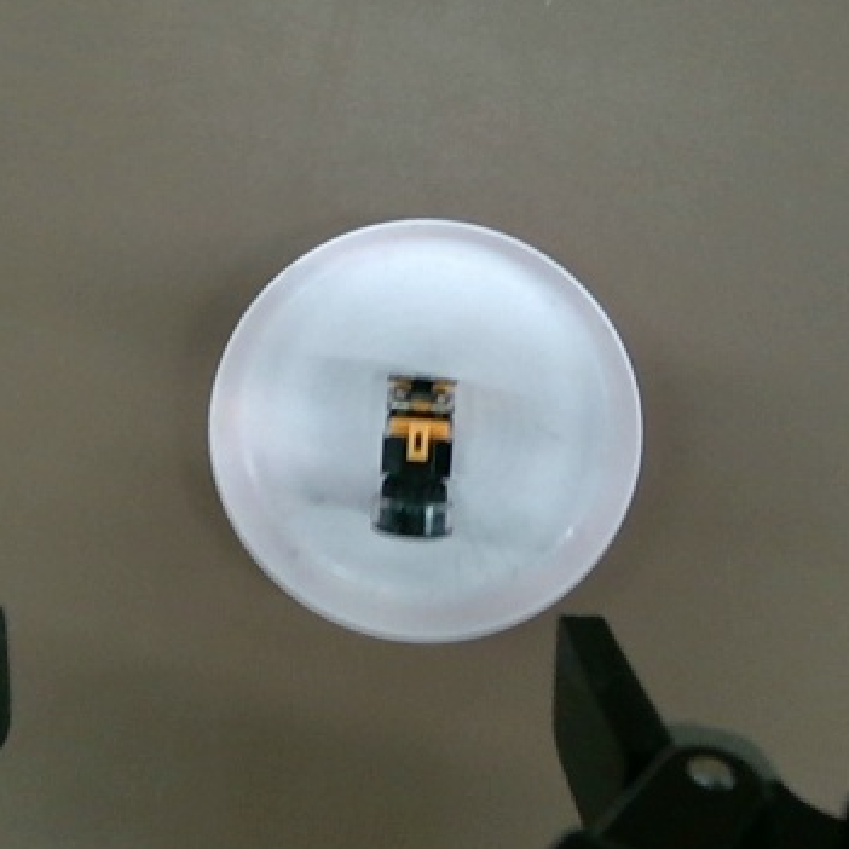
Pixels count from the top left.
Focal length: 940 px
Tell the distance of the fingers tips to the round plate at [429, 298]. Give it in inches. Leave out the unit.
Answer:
10.0
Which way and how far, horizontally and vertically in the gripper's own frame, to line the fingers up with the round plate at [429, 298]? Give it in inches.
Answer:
1.8 right / 1.2 up
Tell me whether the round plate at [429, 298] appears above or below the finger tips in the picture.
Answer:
above
